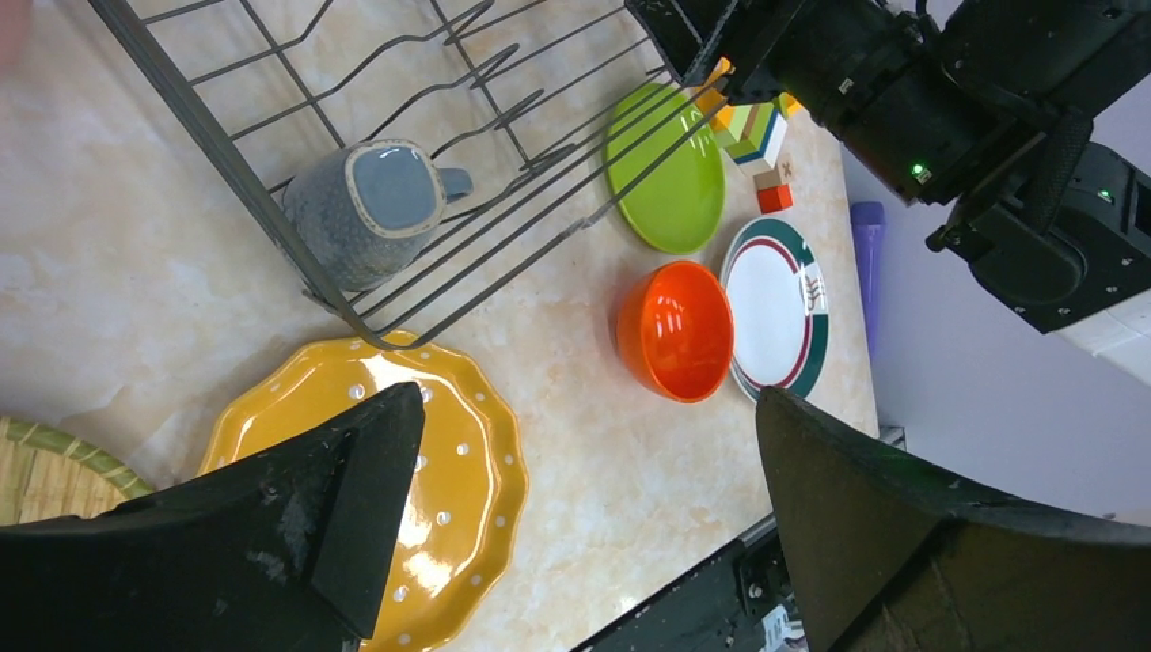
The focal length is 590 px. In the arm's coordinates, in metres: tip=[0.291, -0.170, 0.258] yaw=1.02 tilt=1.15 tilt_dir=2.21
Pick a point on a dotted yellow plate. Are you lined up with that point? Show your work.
Dotted yellow plate: at (468, 485)
Going straight down, the gripper lands at: (316, 404)
Offset right in the image ≈ 0.095 m
Offset up in the image ≈ -0.052 m
Image right, in the arm's axes = (cos(yaw), sin(yaw)) = (cos(1.02), sin(1.02)) = (0.523, 0.852)
Image up, in the arm's axes = (-sin(yaw), cos(yaw)) = (-0.852, 0.523)
Move = offset right × image right + offset up × image up = 0.095 × (0.523, 0.852) + (-0.052) × (-0.852, 0.523) = (0.094, 0.054) m
New position = tip + move = (0.291, -0.170) + (0.094, 0.054) = (0.385, -0.116) m
Distance to move = √(0.094² + 0.054²) = 0.108 m
Lined up (within 0.02 m)? 0.108 ≥ 0.02, so no
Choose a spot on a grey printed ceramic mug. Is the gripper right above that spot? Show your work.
Grey printed ceramic mug: at (365, 203)
Going straight down, the gripper lands at: (316, 404)
Offset right in the image ≈ -0.018 m, ignoring height (the point only appears right of the landing spot because of the viewpoint)
Offset up in the image ≈ 0.083 m
Image right, in the arm's axes = (cos(yaw), sin(yaw)) = (cos(1.02), sin(1.02)) = (0.523, 0.852)
Image up, in the arm's axes = (-sin(yaw), cos(yaw)) = (-0.852, 0.523)
Move = offset right × image right + offset up × image up = -0.018 × (0.523, 0.852) + 0.083 × (-0.852, 0.523) = (-0.080, 0.028) m
New position = tip + move = (0.291, -0.170) + (-0.080, 0.028) = (0.211, -0.142) m
Distance to move = √((-0.080)² + 0.028²) = 0.085 m
Lined up (within 0.02 m)? 0.085 ≥ 0.02, so no
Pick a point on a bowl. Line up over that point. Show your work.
Bowl: at (677, 325)
Going straight down, the gripper lands at: (316, 404)
Offset right in the image ≈ 0.273 m
Offset up in the image ≈ 0.068 m
Image right, in the arm's axes = (cos(yaw), sin(yaw)) = (cos(1.02), sin(1.02)) = (0.523, 0.852)
Image up, in the arm's axes = (-sin(yaw), cos(yaw)) = (-0.852, 0.523)
Move = offset right × image right + offset up × image up = 0.273 × (0.523, 0.852) + 0.068 × (-0.852, 0.523) = (0.085, 0.268) m
New position = tip + move = (0.291, -0.170) + (0.085, 0.268) = (0.376, 0.098) m
Distance to move = √(0.085² + 0.268²) = 0.281 m
Lined up before moving (within 0.02 m)? 0.281 ≥ 0.02, so no
